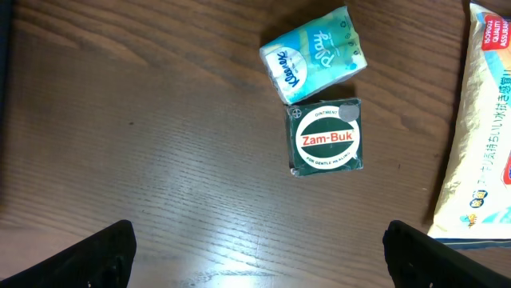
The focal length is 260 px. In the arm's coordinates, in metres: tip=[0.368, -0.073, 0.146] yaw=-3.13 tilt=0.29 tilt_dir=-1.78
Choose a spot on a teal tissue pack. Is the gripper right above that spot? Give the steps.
Teal tissue pack: pixel (314, 54)
Spot straight below the gripper: (246, 151)
Error right in the image ≈ 0.053 m
Error up in the image ≈ 0.084 m
Image right, in the arm's axes = (cos(yaw), sin(yaw)) = (cos(-3.13), sin(-3.13)) = (-1.000, -0.012)
Image up, in the arm's axes = (-sin(yaw), cos(yaw)) = (0.012, -1.000)
Move = error right × image right + error up × image up = 0.053 × (-1.000, -0.012) + 0.084 × (0.012, -1.000) = (-0.052, -0.085) m
Target = tip + move = (0.368, -0.073) + (-0.052, -0.085) = (0.316, -0.158) m
Length of the move = √((-0.052)² + (-0.085)²) = 0.100 m
Lined up (within 0.02 m)? 0.100 ≥ 0.02, so no
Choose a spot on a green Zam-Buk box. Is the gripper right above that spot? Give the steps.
Green Zam-Buk box: pixel (327, 138)
Spot straight below the gripper: (246, 151)
Error right in the image ≈ 0.070 m
Error up in the image ≈ 0.017 m
Image right, in the arm's axes = (cos(yaw), sin(yaw)) = (cos(-3.13), sin(-3.13)) = (-1.000, -0.012)
Image up, in the arm's axes = (-sin(yaw), cos(yaw)) = (0.012, -1.000)
Move = error right × image right + error up × image up = 0.070 × (-1.000, -0.012) + 0.017 × (0.012, -1.000) = (-0.070, -0.018) m
Target = tip + move = (0.368, -0.073) + (-0.070, -0.018) = (0.298, -0.091) m
Length of the move = √((-0.070)² + (-0.018)²) = 0.072 m
Lined up (within 0.02 m)? 0.072 ≥ 0.02, so no
